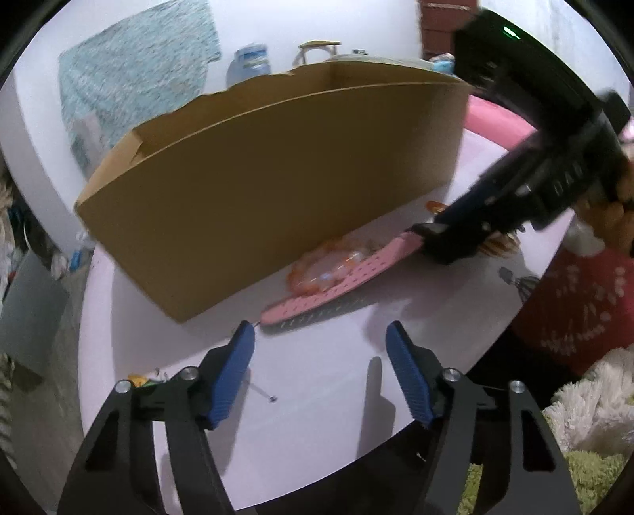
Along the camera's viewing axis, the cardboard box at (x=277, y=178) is 12.2 cm out.
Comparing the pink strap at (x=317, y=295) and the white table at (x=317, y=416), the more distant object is the pink strap.
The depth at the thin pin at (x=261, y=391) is 12.2 cm.
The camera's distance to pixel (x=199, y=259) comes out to 13.0 cm.
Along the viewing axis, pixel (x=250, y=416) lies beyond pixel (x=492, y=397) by 5.3 cm.
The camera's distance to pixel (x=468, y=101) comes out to 14.9 cm.
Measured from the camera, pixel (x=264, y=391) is 12.2 cm away.
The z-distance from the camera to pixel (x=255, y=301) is 15.9 cm.
